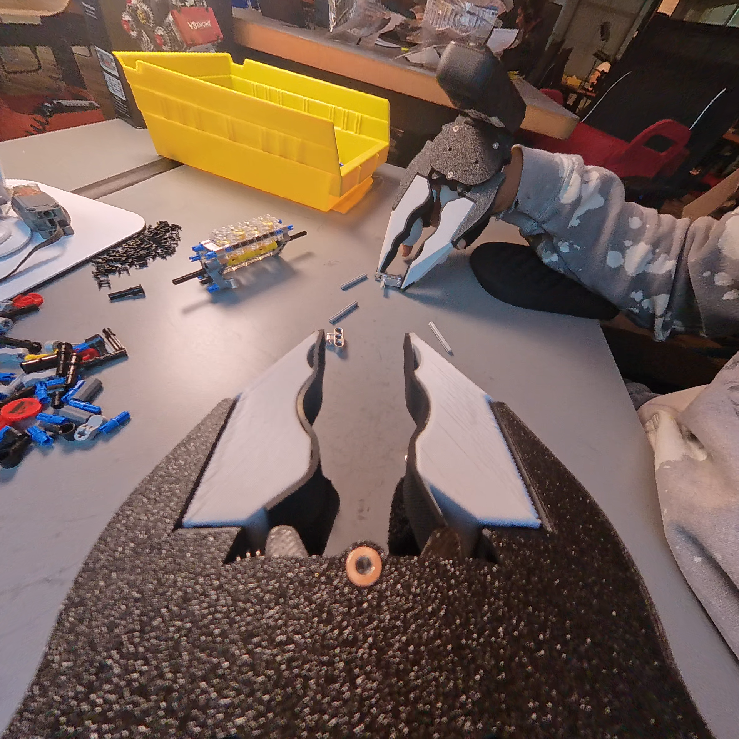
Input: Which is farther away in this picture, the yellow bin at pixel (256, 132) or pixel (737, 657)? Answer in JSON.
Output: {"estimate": "yellow bin at pixel (256, 132)"}
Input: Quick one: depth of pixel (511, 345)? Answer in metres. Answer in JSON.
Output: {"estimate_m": 0.307}
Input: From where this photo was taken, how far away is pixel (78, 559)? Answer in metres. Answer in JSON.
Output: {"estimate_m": 0.142}
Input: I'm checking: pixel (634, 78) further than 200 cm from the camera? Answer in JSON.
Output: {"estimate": false}
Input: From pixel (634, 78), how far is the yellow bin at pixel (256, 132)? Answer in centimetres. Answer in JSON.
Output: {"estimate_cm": 133.1}
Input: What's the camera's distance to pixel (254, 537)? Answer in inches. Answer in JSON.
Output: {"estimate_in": 2.5}
